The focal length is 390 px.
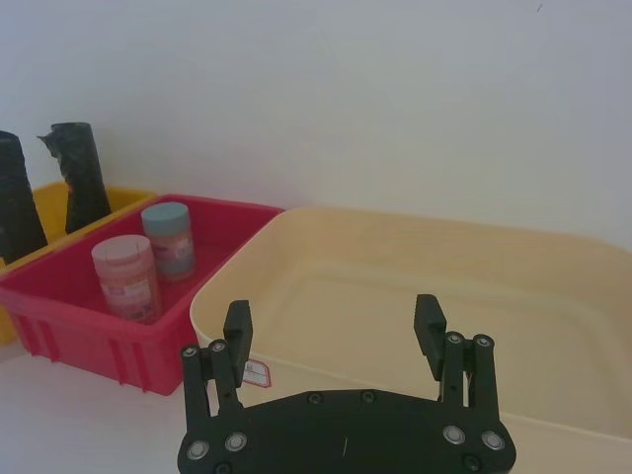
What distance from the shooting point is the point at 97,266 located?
12.72 inches

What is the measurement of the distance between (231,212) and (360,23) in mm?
255

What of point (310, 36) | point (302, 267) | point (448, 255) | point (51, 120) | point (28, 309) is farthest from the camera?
point (51, 120)

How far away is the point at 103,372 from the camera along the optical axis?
316mm

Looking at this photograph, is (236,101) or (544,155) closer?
(544,155)

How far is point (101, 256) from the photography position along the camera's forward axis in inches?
12.61

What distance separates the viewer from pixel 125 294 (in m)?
0.335

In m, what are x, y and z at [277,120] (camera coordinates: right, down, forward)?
(-0.044, -0.129, 0.433)

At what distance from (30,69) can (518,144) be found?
1.970 ft

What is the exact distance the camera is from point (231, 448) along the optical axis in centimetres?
10.2

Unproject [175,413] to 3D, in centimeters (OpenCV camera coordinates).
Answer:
(-10.8, 13.4, 29.1)

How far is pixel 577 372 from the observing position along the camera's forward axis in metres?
0.308

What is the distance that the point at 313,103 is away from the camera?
0.412 metres

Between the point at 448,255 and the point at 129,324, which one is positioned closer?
the point at 129,324

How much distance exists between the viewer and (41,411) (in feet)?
0.962

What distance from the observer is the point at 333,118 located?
0.412 meters

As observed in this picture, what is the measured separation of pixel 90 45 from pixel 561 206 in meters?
0.556

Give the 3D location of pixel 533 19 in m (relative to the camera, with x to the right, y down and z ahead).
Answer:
(0.177, -0.179, 0.316)

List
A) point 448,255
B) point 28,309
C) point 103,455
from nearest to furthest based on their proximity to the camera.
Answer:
point 103,455
point 28,309
point 448,255

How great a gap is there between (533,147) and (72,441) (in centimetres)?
44.7

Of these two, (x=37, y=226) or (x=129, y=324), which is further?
(x=37, y=226)

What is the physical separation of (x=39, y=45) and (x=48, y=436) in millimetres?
467

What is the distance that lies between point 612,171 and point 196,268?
1.435ft
